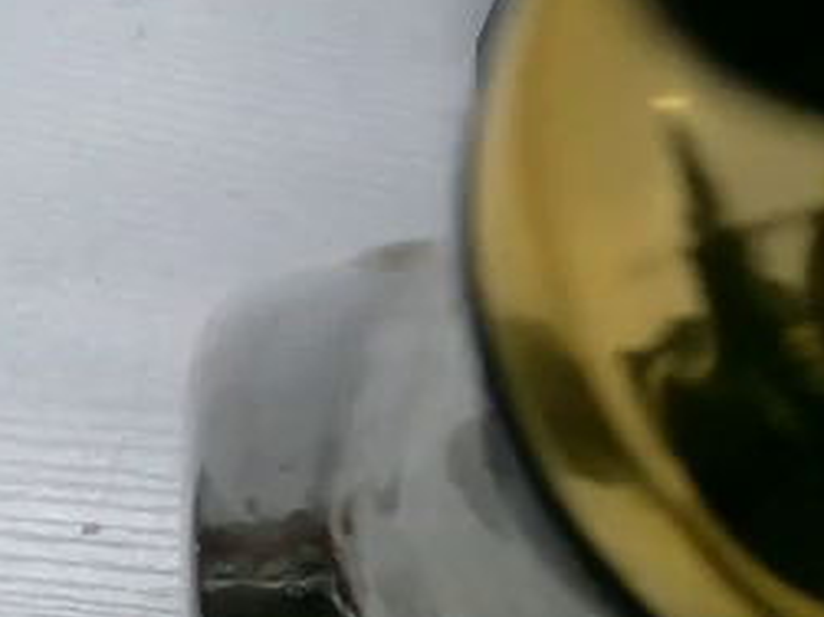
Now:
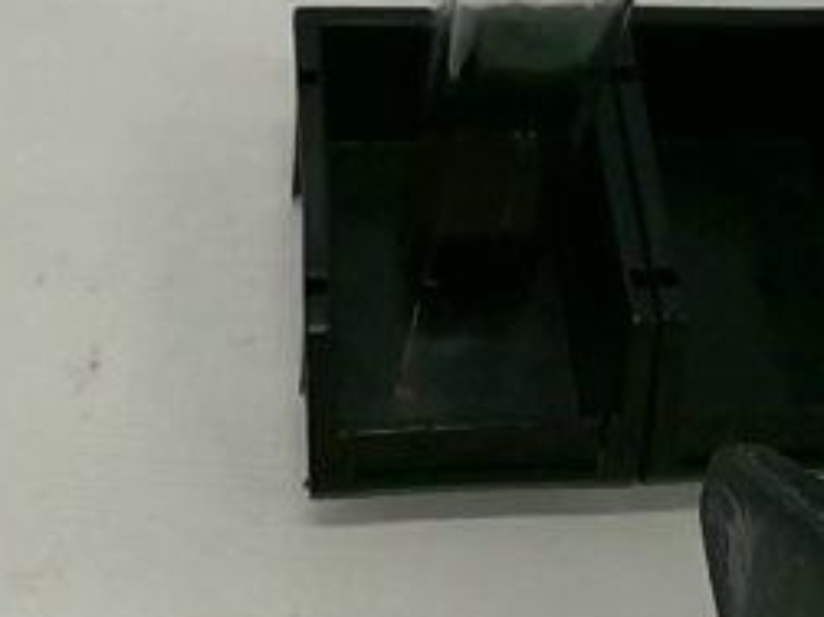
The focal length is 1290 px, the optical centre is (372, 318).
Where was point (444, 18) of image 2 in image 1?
out of view
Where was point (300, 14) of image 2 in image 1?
out of view
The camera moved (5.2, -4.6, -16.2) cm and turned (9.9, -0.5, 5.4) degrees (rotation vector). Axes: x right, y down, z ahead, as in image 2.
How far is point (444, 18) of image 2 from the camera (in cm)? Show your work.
Same point in image 1: out of view, so can't triangulate
Depth by eye ≈ 40.5 cm
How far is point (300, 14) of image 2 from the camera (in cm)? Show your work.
Same point in image 1: out of view, so can't triangulate
Depth by eye ≈ 49.2 cm
